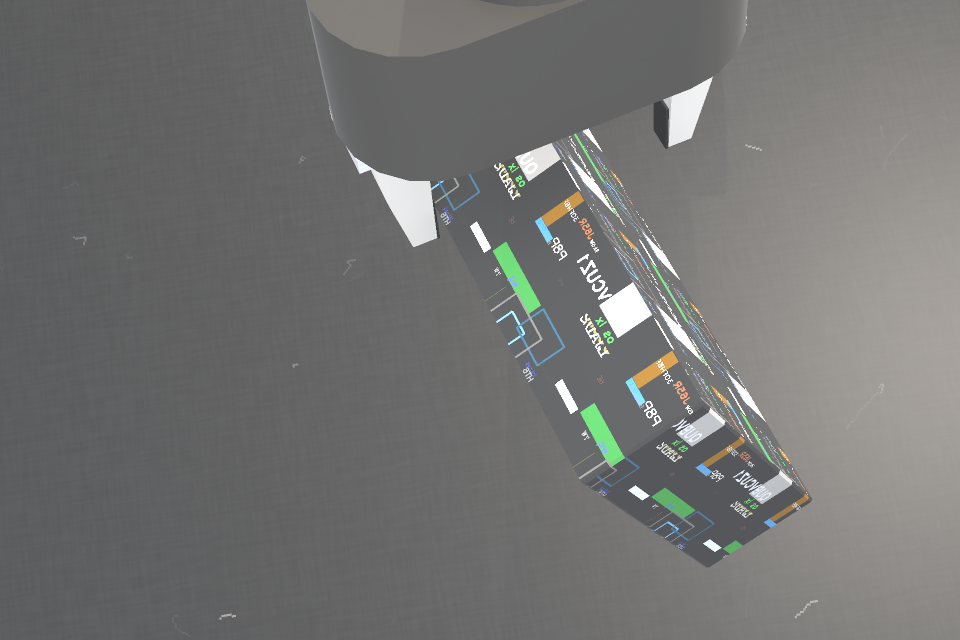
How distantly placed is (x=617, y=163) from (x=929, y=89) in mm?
131

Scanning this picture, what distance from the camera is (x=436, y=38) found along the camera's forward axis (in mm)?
432

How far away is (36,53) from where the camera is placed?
2.516 ft

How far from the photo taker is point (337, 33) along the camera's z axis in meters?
0.435

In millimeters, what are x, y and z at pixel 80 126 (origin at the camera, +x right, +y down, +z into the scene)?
(-160, -78, 754)

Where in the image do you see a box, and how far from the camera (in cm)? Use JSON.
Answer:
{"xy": [618, 349], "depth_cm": 47.2}

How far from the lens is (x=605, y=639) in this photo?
0.675 metres

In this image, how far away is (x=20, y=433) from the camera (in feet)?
2.316

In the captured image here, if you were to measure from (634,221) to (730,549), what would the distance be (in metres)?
0.102

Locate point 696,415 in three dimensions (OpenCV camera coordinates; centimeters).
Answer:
(5.3, 2.3, 45.9)

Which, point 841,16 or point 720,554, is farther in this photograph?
point 841,16

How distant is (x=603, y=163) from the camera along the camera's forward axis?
0.585 m

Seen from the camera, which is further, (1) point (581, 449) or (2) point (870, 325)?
(2) point (870, 325)

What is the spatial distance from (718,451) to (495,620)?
0.718ft

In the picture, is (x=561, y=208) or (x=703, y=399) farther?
(x=561, y=208)

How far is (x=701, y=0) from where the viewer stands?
453mm

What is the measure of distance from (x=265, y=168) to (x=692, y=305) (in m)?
0.243

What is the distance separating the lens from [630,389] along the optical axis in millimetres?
467
